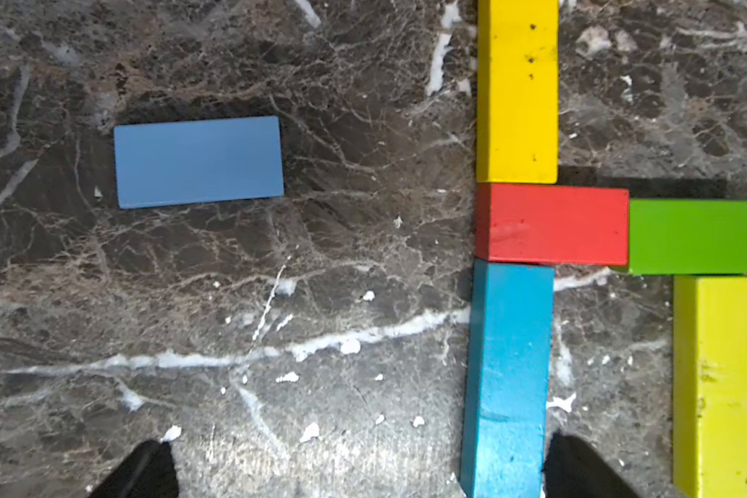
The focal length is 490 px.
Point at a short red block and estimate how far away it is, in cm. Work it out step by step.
Location: (541, 224)
Endpoints: (476, 221), (628, 228)
Apparent span = sqrt((628 - 476)^2 + (228 - 221)^2) = 152 px
Actual span: about 6.3 cm
Depth = focal length * actual span / apparent span = 490 * 6.3 / 152 = 20.3 cm
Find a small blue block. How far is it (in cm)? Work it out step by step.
Location: (198, 161)
Endpoints: (116, 167), (281, 155)
Apparent span = sqrt((281 - 116)^2 + (167 - 155)^2) = 165 px
Actual span: about 6.0 cm
Depth = focal length * actual span / apparent span = 490 * 6.0 / 165 = 17.8 cm
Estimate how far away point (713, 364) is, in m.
0.205
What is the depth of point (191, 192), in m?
0.182
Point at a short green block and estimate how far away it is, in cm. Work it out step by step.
Location: (690, 236)
Endpoints: (692, 200), (692, 274)
Apparent span = 274 - 200 = 74 px
Actual span: about 2.9 cm
Depth = focal length * actual span / apparent span = 490 * 2.9 / 74 = 19.2 cm
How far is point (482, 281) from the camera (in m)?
0.198
